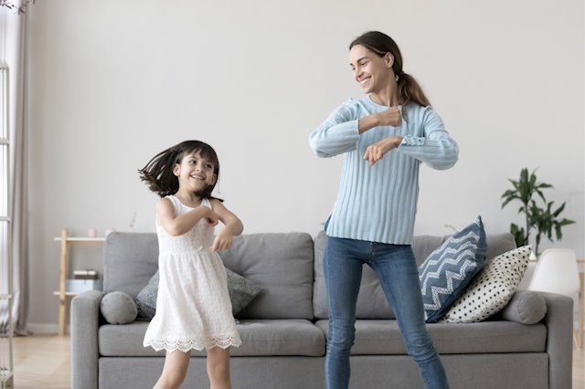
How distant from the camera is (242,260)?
382 centimetres

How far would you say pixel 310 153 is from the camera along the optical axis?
19.9 feet

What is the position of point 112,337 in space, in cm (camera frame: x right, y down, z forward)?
(-74, 59, 327)

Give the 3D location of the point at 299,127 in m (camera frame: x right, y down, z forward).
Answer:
(0.05, -0.52, 6.08)

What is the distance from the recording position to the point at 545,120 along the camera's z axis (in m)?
6.13

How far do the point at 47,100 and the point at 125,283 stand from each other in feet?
9.08

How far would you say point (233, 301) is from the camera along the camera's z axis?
357cm

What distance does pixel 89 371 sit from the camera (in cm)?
325

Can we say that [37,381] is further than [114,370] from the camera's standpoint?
Yes

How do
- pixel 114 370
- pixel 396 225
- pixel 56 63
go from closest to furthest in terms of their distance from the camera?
1. pixel 396 225
2. pixel 114 370
3. pixel 56 63

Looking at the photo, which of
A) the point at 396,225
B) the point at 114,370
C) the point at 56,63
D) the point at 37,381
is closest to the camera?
the point at 396,225

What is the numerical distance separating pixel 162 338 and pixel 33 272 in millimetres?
3741

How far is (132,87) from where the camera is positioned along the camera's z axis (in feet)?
19.9

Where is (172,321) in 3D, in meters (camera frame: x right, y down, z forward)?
(-0.39, 0.42, 2.59)

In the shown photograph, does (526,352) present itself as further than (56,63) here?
No

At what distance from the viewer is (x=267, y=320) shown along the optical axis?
3688 mm

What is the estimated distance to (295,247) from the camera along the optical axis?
12.7 ft

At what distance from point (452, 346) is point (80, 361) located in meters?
1.54

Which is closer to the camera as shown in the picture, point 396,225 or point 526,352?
point 396,225

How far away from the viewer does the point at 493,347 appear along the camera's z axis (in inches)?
132

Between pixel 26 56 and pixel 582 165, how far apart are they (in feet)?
14.2

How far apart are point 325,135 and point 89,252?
397 cm

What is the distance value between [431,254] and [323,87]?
2653 mm
